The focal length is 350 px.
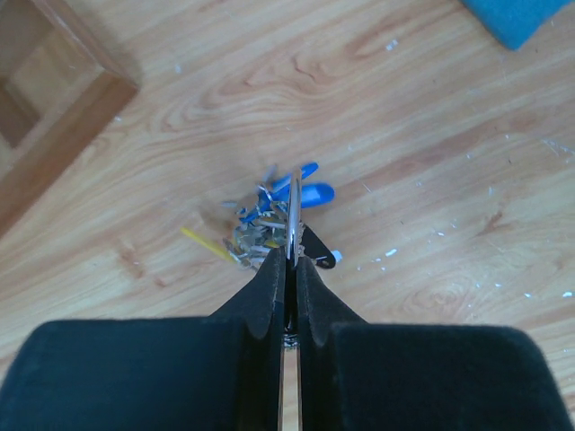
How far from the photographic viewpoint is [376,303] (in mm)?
264

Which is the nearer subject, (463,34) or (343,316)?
(343,316)

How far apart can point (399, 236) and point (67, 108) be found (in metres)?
0.253

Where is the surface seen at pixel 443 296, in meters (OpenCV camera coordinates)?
(0.111, 0.058, 0.258)

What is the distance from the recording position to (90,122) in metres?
0.270

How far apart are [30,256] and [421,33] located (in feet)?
1.202

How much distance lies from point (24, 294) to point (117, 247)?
0.100 meters

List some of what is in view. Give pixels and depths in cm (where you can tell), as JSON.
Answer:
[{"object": "keyring", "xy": [294, 211]}, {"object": "keys", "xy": [310, 190], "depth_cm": 25.2}]

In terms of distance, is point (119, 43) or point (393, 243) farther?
point (119, 43)

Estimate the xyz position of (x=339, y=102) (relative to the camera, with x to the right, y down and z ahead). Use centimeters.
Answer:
(3.4, -8.7, 26.1)

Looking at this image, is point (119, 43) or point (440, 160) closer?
point (440, 160)

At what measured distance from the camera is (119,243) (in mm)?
291

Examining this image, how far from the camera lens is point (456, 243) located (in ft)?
0.835

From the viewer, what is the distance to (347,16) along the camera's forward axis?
258mm

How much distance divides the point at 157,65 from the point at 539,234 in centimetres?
31.6

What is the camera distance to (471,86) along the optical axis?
248 millimetres

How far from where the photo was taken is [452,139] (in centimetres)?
25.2

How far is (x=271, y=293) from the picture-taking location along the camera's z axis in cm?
9.7
